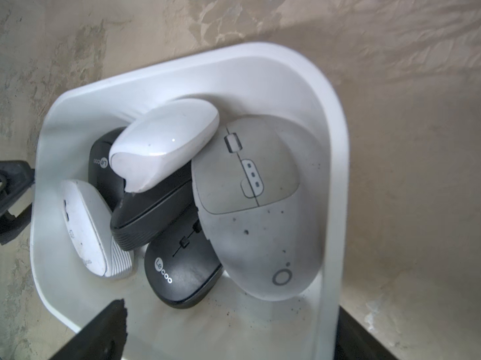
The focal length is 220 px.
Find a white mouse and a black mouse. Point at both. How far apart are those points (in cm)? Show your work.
White mouse: at (86, 212), depth ≈ 17.7 cm
Black mouse: at (183, 267), depth ≈ 15.0 cm
Offset in the image plane ≈ 8.8 cm
Depth offset = 17.7 - 15.0 = 2.7 cm
Distance = sqrt(offset in the image plane^2 + depth offset^2) = sqrt(8.8^2 + 2.7^2) = 9.2 cm
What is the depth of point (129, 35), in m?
0.252
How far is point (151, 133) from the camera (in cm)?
13.2
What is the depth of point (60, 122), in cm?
18.5
